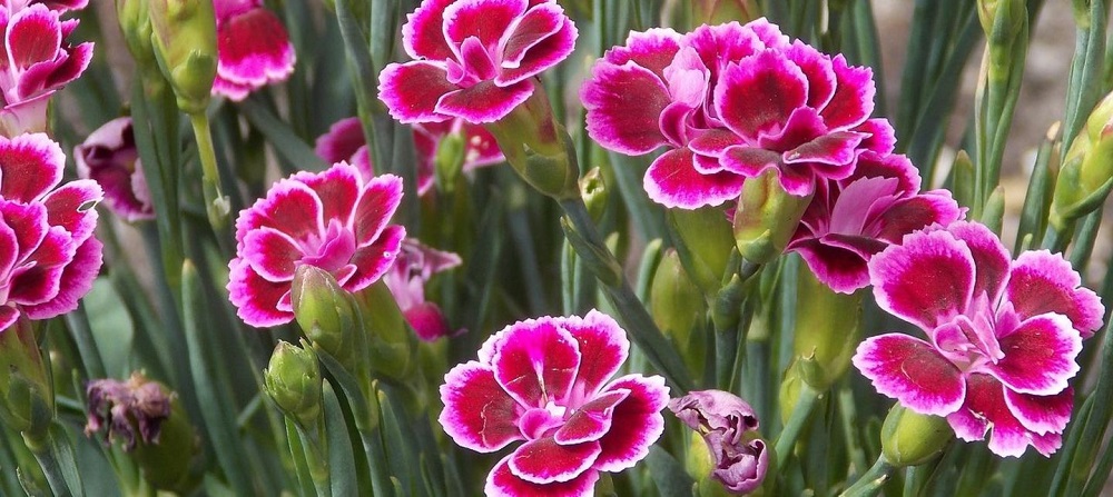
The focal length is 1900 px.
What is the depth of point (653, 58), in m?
0.330
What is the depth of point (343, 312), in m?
0.317
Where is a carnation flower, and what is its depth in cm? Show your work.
Position in the image: (981, 336)
Edges: (883, 251), (1070, 411)
Span in pixels = sqrt((1070 - 883)^2 + (411 - 251)^2) = 246 px
True span: about 4.0 cm
Distance = focal length * true span / span in pixels = 1900 * 4.0 / 246 = 30.9 cm
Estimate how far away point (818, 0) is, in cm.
40.0
